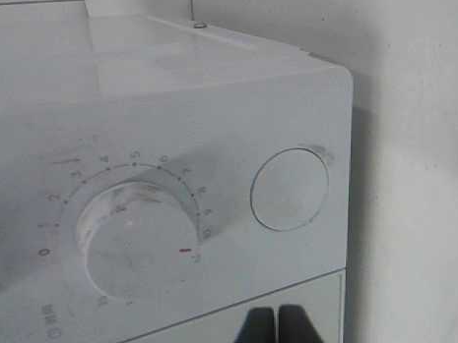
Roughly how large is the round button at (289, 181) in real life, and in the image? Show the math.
Physical span ≈ 3.4 cm
Edges: (289, 148), (289, 229)
Span in pixels = 229 - 148 = 81 px
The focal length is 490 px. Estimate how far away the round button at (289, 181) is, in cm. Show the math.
Distance = focal length × physical span / span in pixels = 490 × 3.4 / 81 = 20.6 cm
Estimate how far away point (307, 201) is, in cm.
20.0
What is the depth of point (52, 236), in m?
0.158
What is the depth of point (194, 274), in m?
0.188
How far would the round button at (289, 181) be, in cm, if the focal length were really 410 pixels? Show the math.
Distance = focal length × physical span / span in pixels = 410 × 3.4 / 81 = 17.2 cm
